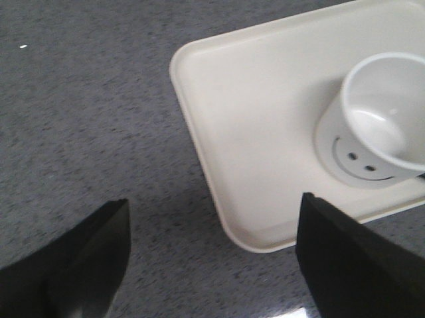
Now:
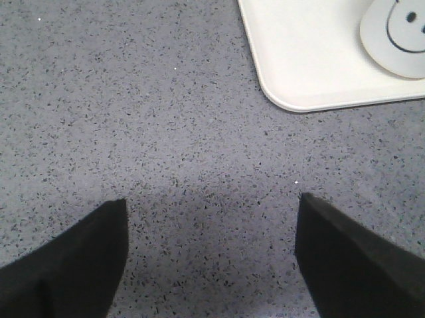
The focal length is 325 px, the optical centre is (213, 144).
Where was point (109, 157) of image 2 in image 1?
out of view
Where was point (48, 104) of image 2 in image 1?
hidden
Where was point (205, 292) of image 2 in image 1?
out of view
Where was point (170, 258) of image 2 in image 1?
out of view
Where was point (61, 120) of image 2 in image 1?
hidden
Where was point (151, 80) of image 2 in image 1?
hidden
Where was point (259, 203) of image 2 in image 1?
out of view
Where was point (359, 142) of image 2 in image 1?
hidden
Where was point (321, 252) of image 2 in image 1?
on the gripper
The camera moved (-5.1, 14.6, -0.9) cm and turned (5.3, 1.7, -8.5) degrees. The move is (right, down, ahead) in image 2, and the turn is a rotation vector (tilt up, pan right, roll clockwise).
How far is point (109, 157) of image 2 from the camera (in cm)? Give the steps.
Match in image 1: out of view, so can't triangulate
Depth by eye ~ 25.2 cm
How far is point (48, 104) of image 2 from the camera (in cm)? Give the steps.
Match in image 1: hidden, so can't triangulate
Depth by eye ~ 26.6 cm
